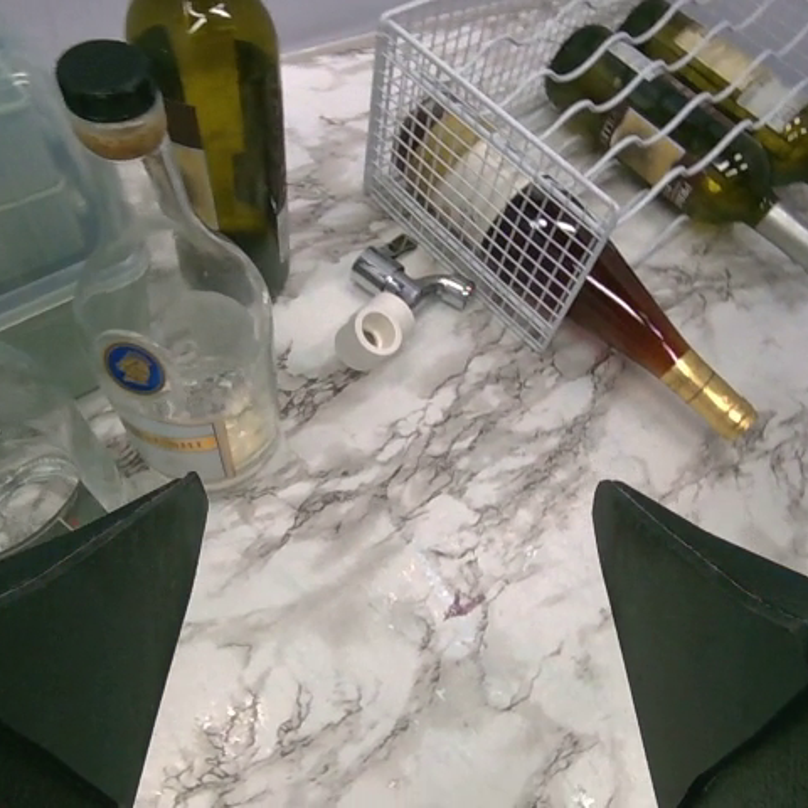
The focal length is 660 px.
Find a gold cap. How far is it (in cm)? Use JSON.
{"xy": [694, 379], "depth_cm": 44.3}
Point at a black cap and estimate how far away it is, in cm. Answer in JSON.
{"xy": [103, 74], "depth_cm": 20.0}
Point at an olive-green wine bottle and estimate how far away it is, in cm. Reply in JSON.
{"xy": [795, 133], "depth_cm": 55.8}
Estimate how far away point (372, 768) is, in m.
0.35
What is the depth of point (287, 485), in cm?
41.3
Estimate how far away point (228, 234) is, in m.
0.40
